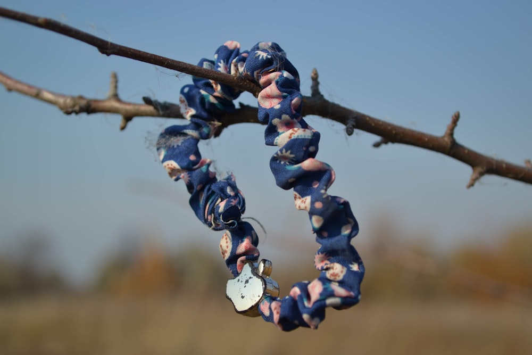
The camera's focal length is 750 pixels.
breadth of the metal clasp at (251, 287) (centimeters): 1.6
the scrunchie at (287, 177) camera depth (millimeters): 190
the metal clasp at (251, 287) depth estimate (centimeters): 19.7
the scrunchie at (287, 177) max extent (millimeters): 75
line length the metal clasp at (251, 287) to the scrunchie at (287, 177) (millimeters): 31
